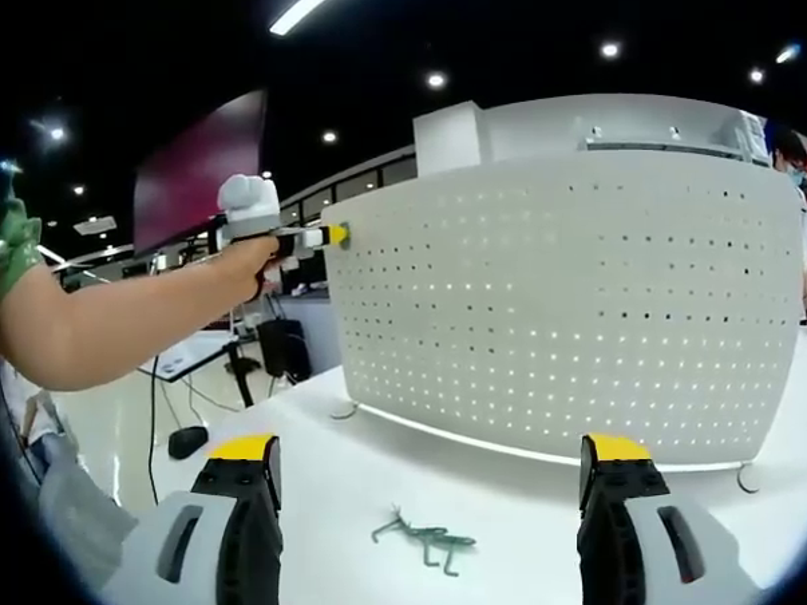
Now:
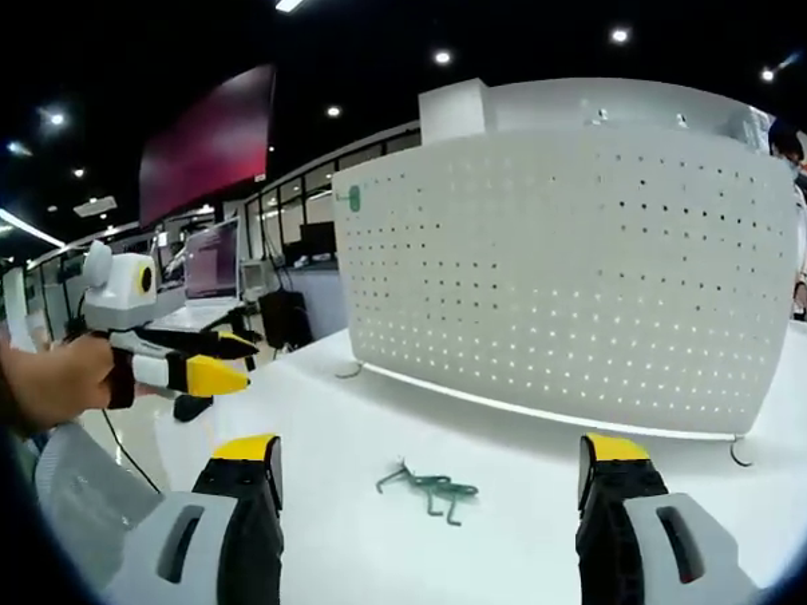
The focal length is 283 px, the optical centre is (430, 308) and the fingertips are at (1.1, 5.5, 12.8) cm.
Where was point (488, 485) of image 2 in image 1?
[486, 536]
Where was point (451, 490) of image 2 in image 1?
[448, 541]
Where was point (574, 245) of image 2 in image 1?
[573, 284]
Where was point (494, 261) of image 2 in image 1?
[490, 304]
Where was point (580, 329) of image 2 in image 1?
[581, 373]
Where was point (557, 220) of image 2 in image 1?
[554, 257]
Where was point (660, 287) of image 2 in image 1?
[662, 324]
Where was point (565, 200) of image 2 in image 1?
[561, 235]
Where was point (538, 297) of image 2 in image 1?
[537, 340]
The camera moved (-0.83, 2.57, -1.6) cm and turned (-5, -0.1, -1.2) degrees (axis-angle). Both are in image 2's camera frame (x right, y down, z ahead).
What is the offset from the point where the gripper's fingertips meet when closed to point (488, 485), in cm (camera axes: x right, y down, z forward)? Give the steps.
Match in image 1: (486, 536)
Lens distortion: too large to triangulate
Depth by eye ≈ 25.2 cm
Right of the camera ≈ 6.1 cm
Down from the camera ≈ 18.7 cm
From the fingertips = (right, down, depth) - fingertips = (6.1, 18.7, 25.2) - (1.1, 5.5, 12.8) = (5.0, 13.2, 12.4) cm
Would closing now pinch that exact spot? no
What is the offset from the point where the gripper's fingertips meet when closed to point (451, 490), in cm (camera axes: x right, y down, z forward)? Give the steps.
Match in image 1: (448, 541)
Lens distortion: too large to triangulate
Depth by eye ≈ 24.8 cm
Right of the camera ≈ 2.2 cm
Down from the camera ≈ 18.8 cm
From the fingertips = (right, down, depth) - fingertips = (2.2, 18.8, 24.8) - (1.1, 5.5, 12.8) = (1.1, 13.3, 12.0) cm
Would closing now pinch that exact spot? no
